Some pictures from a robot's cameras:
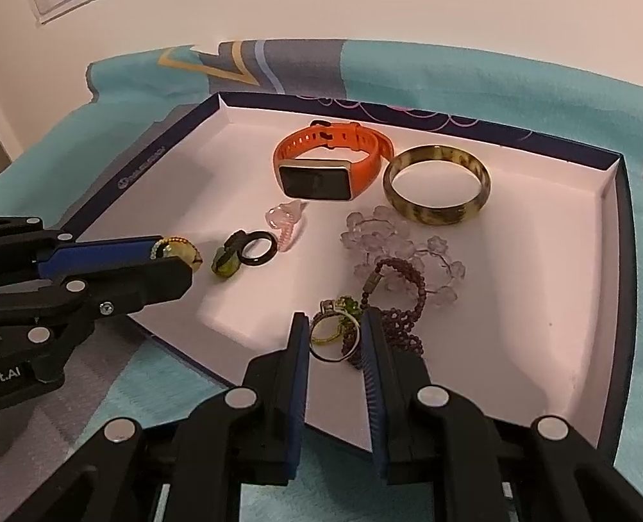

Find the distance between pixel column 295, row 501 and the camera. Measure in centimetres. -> 12.9 centimetres.
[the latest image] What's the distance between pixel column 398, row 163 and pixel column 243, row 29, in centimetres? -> 23.8 centimetres.
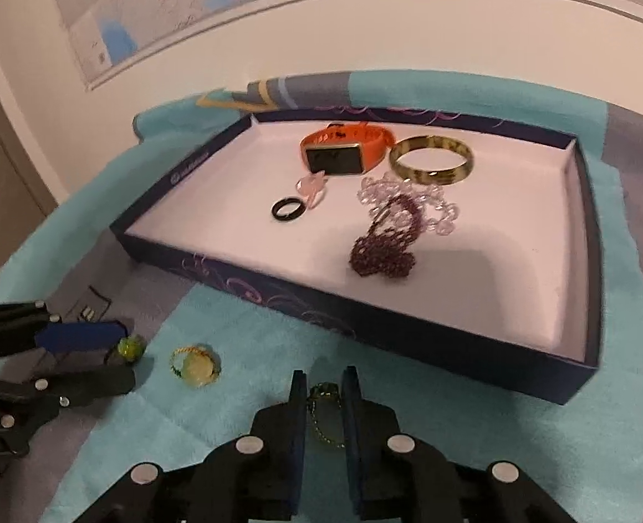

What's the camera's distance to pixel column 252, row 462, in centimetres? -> 6.6 centimetres.
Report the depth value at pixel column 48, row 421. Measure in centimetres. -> 10.6 centimetres.
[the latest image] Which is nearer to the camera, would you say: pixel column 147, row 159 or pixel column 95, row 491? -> Pixel column 95, row 491.
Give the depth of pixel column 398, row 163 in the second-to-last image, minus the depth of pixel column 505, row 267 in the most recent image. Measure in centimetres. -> 7.3 centimetres.
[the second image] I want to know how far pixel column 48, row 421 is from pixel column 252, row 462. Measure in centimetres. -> 12.1 centimetres.
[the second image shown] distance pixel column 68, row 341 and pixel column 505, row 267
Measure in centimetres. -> 24.6 centimetres.
